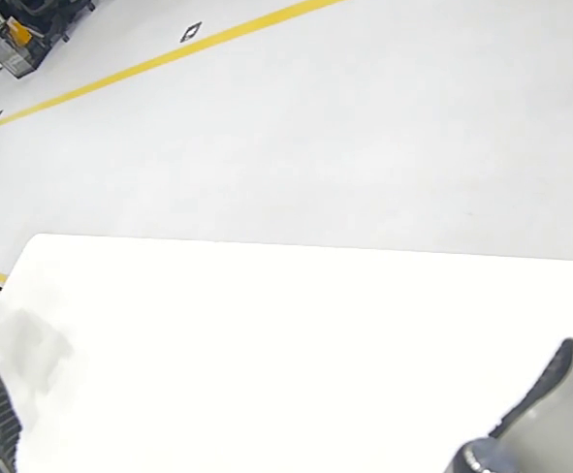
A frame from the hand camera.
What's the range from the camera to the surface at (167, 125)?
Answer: 2.21 metres
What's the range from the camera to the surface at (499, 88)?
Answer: 1.32 metres
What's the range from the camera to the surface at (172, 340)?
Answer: 0.48 metres
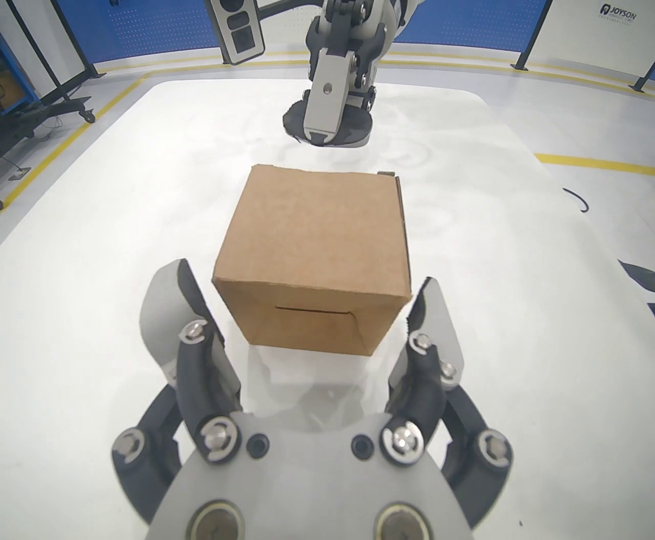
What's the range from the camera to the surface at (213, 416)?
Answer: 0.06 metres
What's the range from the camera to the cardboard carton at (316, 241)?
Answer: 0.11 metres
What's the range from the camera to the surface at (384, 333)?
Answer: 0.12 metres
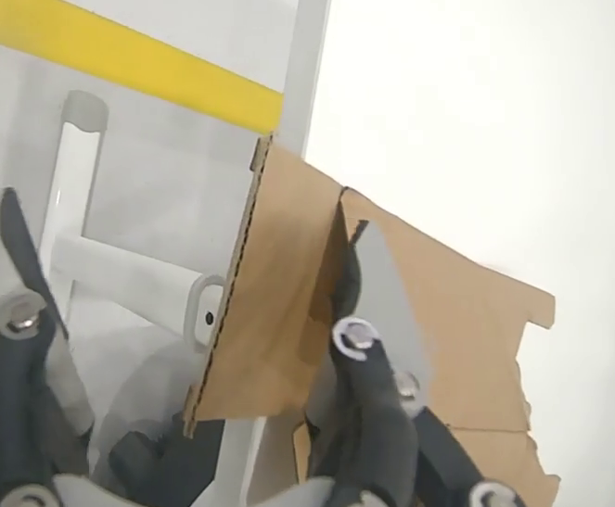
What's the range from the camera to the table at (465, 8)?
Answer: 0.20 metres
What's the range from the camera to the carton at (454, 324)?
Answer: 0.21 metres
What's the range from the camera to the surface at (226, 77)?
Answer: 0.85 metres
